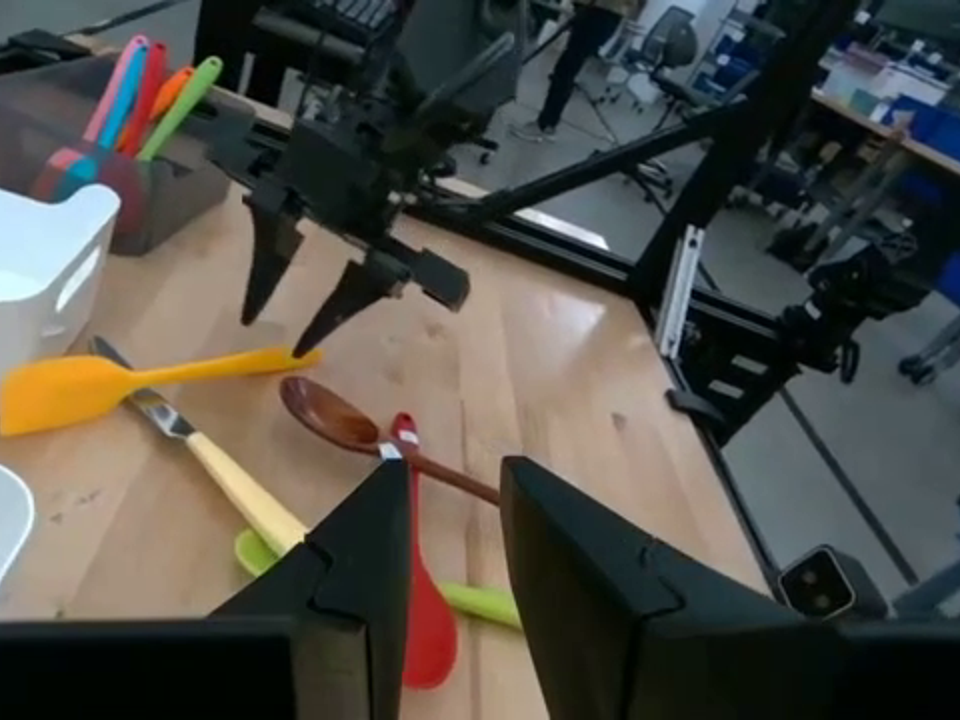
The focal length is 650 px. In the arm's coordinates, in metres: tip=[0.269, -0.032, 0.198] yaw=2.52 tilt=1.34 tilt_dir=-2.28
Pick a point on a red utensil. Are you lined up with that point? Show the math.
Red utensil: at (433, 623)
Going straight down, the gripper lands: below the picture
Error right in the picture ~ 0.075 m
Error up in the picture ~ 0.100 m
Picture right, in the arm's axes = (cos(yaw), sin(yaw)) = (cos(2.52), sin(2.52)) = (-0.813, 0.582)
Picture up, in the arm's axes = (-sin(yaw), cos(yaw)) = (-0.582, -0.813)
Move = error right * picture right + error up * picture up = 0.075 * (-0.813, 0.582) + 0.100 * (-0.582, -0.813) = (-0.119, -0.038) m
New position = tip + move = (0.269, -0.032) + (-0.119, -0.038) = (0.150, -0.070) m
Length of the move = sqrt((-0.119)**2 + (-0.038)**2) = 0.125 m
Lined up (within 0.02 m)? 0.125 >= 0.02, so no
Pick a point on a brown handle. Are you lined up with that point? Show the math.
Brown handle: at (459, 483)
Going straight down, the gripper lands: below the picture
Error right in the picture ~ 0.099 m
Error up in the picture ~ 0.205 m
Picture right, in the arm's axes = (cos(yaw), sin(yaw)) = (cos(2.52), sin(2.52)) = (-0.813, 0.582)
Picture up, in the arm's axes = (-sin(yaw), cos(yaw)) = (-0.582, -0.813)
Move = error right * picture right + error up * picture up = 0.099 * (-0.813, 0.582) + 0.205 * (-0.582, -0.813) = (-0.200, -0.109) m
New position = tip + move = (0.269, -0.032) + (-0.200, -0.109) = (0.069, -0.141) m
Length of the move = sqrt((-0.200)**2 + (-0.109)**2) = 0.228 m
Lined up (within 0.02 m)? 0.228 >= 0.02, so no
